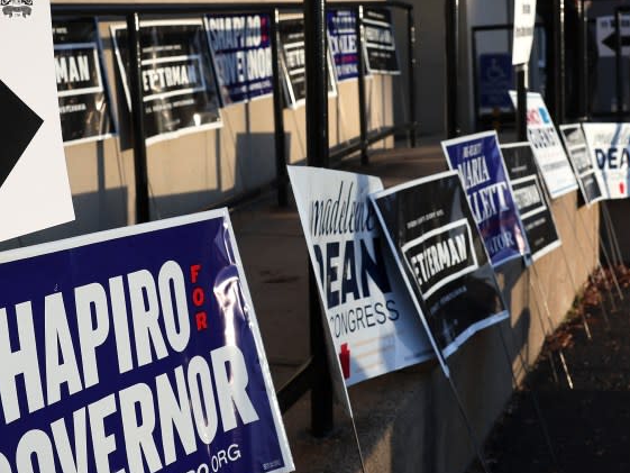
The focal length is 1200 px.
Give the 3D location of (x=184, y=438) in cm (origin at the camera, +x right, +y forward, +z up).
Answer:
(-24, 217, -37)

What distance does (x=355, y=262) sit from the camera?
134 inches

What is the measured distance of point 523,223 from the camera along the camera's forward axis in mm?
5303

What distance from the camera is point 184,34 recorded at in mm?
6283

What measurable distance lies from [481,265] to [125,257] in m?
2.40

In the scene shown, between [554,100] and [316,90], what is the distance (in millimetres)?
4238

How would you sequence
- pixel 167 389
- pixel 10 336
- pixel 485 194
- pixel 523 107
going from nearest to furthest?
pixel 10 336 < pixel 167 389 < pixel 485 194 < pixel 523 107

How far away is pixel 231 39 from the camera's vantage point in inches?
269

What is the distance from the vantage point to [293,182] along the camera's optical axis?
2.98 metres

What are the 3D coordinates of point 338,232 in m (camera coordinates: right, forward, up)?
(0.06, 3.27, 0.01)

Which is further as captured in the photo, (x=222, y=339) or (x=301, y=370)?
(x=301, y=370)

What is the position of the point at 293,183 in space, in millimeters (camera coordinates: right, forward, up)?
(-54, 3012, 132)

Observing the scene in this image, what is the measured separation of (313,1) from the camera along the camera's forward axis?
3157 mm

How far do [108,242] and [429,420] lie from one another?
193 centimetres

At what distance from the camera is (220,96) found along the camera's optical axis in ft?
21.9

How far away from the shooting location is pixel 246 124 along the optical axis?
23.8ft

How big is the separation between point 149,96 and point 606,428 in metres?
2.68

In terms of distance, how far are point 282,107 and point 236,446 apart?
174 inches

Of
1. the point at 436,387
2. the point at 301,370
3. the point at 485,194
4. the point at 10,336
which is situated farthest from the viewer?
the point at 485,194

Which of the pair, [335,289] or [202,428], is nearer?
[202,428]

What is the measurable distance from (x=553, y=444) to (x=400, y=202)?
4.63 ft

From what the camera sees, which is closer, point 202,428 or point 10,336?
point 10,336

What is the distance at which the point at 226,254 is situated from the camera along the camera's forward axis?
2.39 metres
